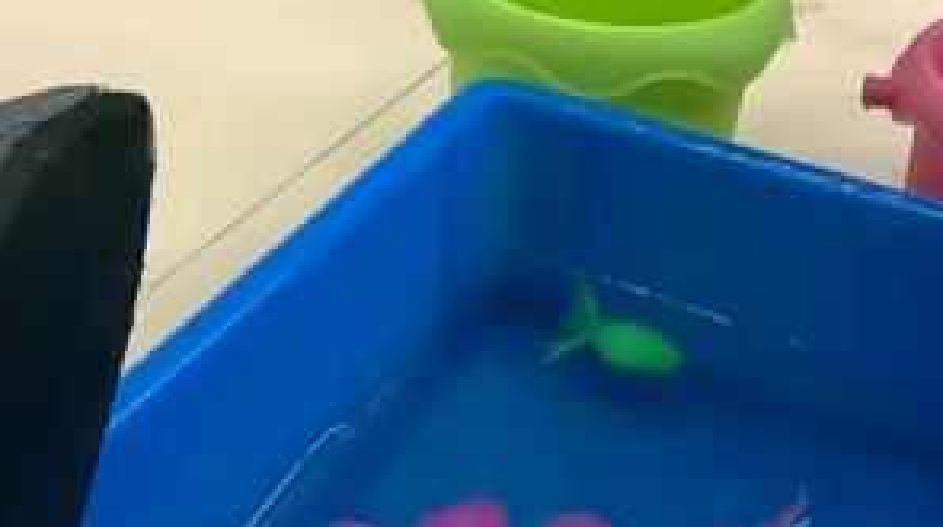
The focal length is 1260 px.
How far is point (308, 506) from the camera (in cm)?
28.9
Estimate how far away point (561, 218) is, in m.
0.345
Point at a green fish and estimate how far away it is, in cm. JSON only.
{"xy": [631, 349], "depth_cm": 34.4}
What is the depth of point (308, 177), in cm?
44.3
